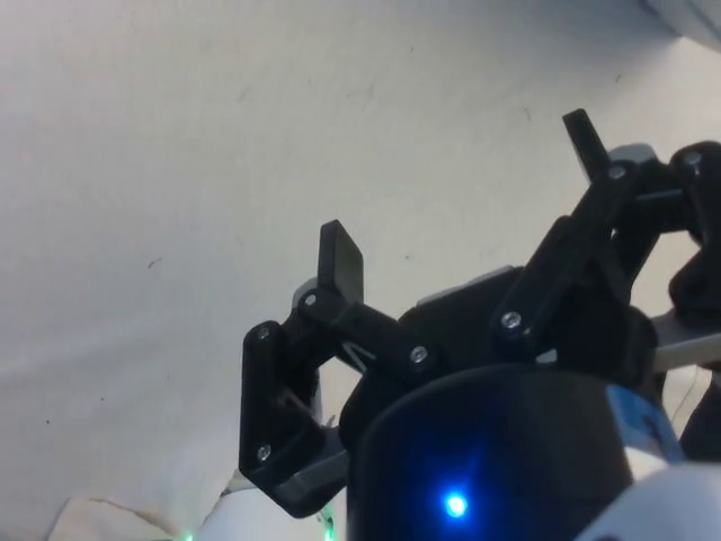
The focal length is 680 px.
Need the farther of the surface at (217,301) and the surface at (512,61) from the camera.
The surface at (217,301)
Kindly provide the distance between the surface at (23,276) and the surface at (217,301). (Unit: centimetres)
17.0 centimeters
Compute the depth of the surface at (229,37) in camera coordinates. (Unit: centimetres)
52.6 centimeters
